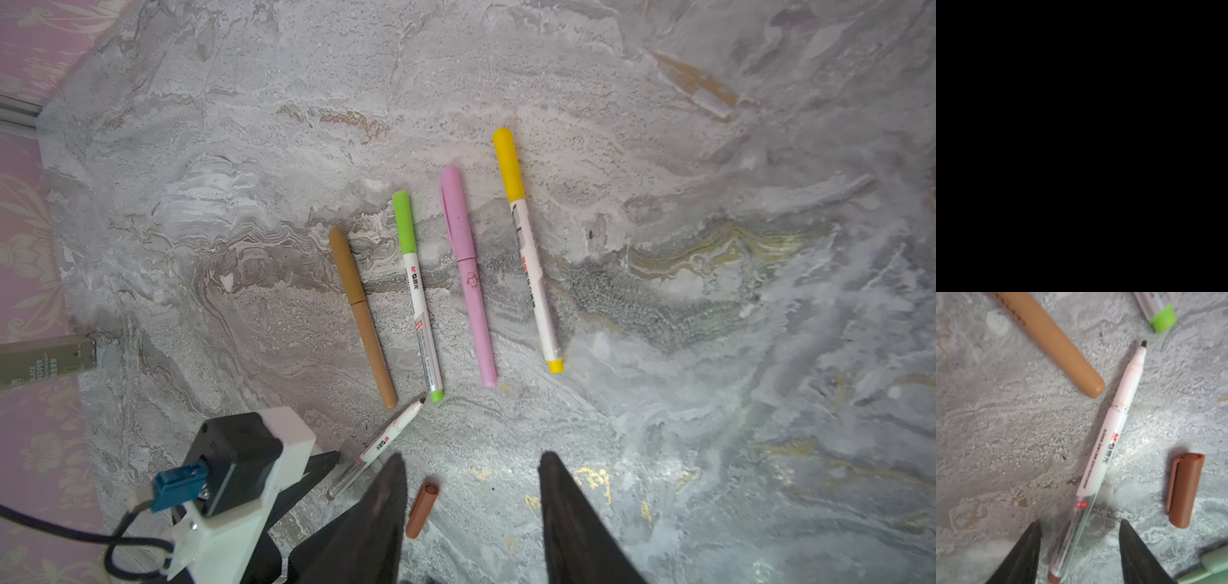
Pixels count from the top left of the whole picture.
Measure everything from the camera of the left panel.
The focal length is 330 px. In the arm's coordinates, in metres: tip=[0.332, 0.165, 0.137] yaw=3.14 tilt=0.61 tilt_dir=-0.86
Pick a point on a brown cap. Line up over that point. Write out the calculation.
Brown cap: pixel (423, 509)
Spot straight below the gripper: (547, 369)
Gap right in the picture: about -0.090 m
Gap up in the picture: about -0.106 m
Picture right, in the arm's axes = (cos(yaw), sin(yaw)) = (cos(3.14), sin(3.14)) = (-1.000, 0.002)
Picture up, in the arm's axes = (-sin(yaw), cos(yaw)) = (-0.002, -1.000)
Move = gap right * picture right + gap up * picture up = -0.090 * (-1.000, 0.002) + (-0.106) * (-0.002, -1.000) = (0.090, 0.106) m
Target = tip + move = (0.332, 0.165) + (0.090, 0.106) = (0.422, 0.271) m
Length of the move = sqrt(0.090^2 + 0.106^2) = 0.139 m
Lined up before the move (within 0.02 m)? 0.139 >= 0.02, so no
